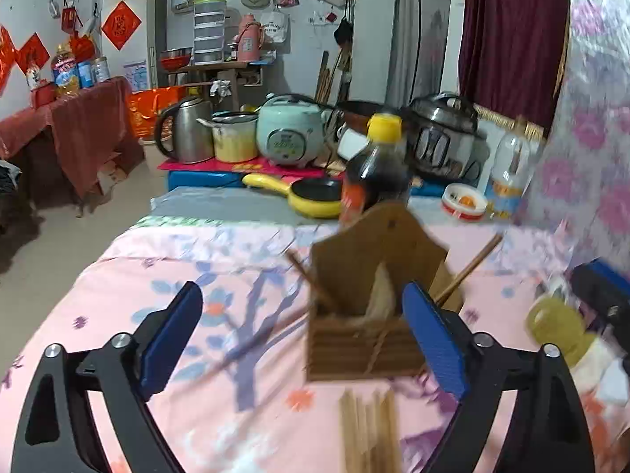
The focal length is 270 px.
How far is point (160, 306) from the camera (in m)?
0.345
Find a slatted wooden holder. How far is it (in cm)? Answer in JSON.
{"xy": [345, 349], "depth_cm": 23.8}
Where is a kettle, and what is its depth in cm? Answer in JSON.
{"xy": [192, 145], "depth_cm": 85.9}
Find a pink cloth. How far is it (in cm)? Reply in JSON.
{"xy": [252, 423], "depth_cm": 21.4}
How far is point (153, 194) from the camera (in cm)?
160.6
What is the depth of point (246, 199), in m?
0.694
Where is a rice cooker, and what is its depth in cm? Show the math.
Position in the image: (288, 133)
Edges: (257, 130), (322, 130)
Span in the image = 322 − 257 = 65 px
True span ≈ 20.4 cm
Depth = focal length × true span / span in the image = 270 × 20.4 / 65 = 84.7 cm
